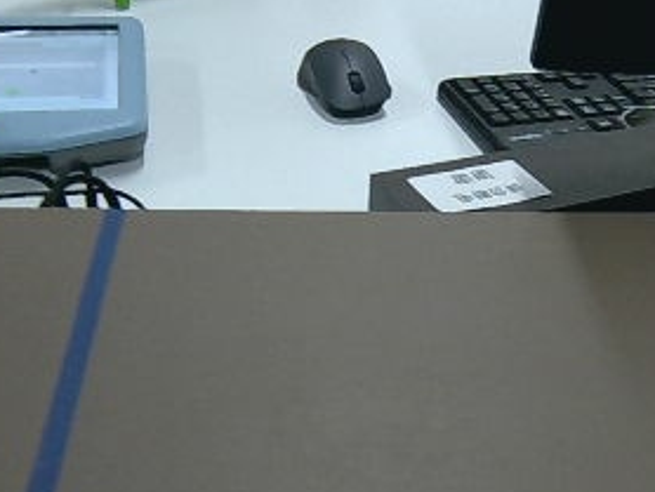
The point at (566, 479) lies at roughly 16.1 inches from the camera.
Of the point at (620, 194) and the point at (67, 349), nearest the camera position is the point at (67, 349).
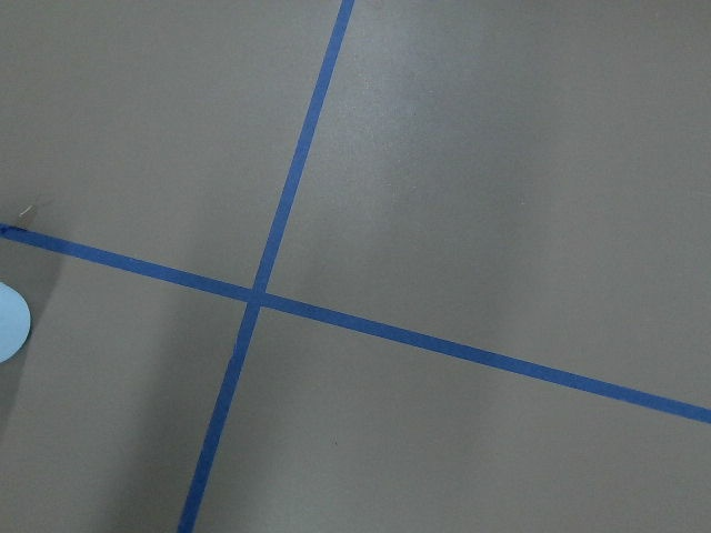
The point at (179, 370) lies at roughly 14.2 inches from the camera.
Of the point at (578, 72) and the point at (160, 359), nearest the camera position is the point at (160, 359).
